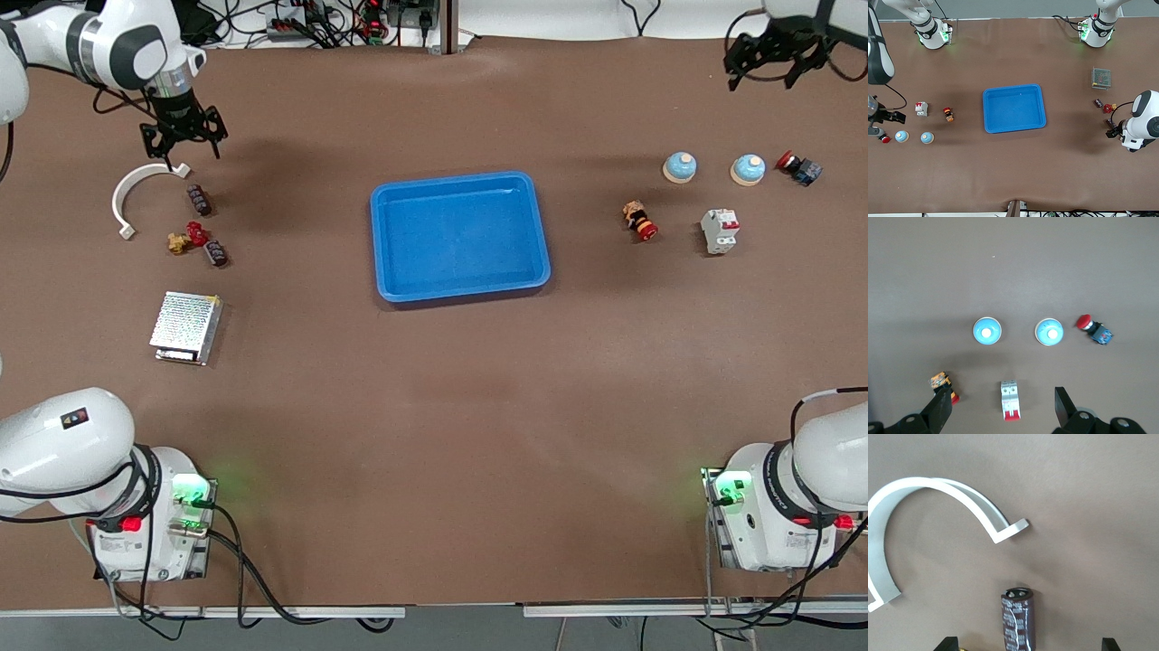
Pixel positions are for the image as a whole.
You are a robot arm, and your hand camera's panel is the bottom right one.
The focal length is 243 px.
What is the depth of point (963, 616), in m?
0.263
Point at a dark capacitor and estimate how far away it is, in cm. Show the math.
Position in the image: (1019, 623)
Edge pixels: (1002, 623), (1034, 622)
Apparent span = √((1034 - 1002)² + (623 - 622)²) = 32 px
Real span ≈ 2.9 cm
Depth = focal length · real span / apparent span = 243 · 2.9 / 32 = 22.0 cm
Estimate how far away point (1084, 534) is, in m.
0.208
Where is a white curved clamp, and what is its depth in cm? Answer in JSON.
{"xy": [875, 533], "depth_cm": 24.3}
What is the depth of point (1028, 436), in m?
0.195
